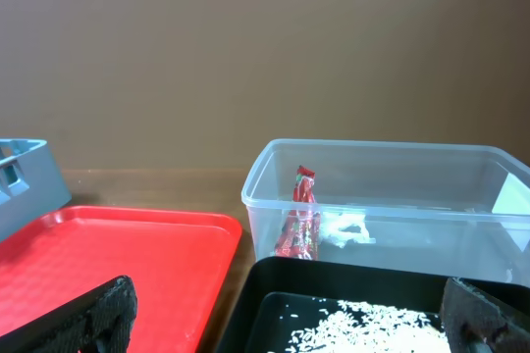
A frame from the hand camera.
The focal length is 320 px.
Input: How far ahead of your fingertips is the red wrapper, counting only the way the gripper faces?
[A] 30 cm [B] 19 cm
Output: B
Input: In gripper-forward terms, how far away is the black tray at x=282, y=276 from the tips?
[A] 30 cm [B] 11 cm [C] 19 cm
Output: C
